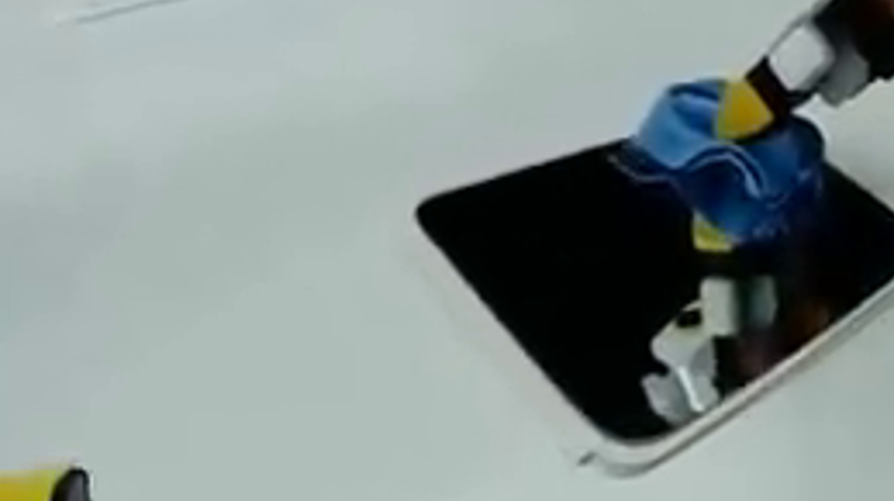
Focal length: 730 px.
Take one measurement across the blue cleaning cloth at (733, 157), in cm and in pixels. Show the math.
True size ≈ 10.0 cm
Endpoints: (652, 106), (813, 208)
Size in pixels = √((813 - 652)² + (208 - 106)²) = 191 px
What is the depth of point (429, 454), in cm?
24.1
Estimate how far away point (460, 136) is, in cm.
41.2
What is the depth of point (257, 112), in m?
0.419
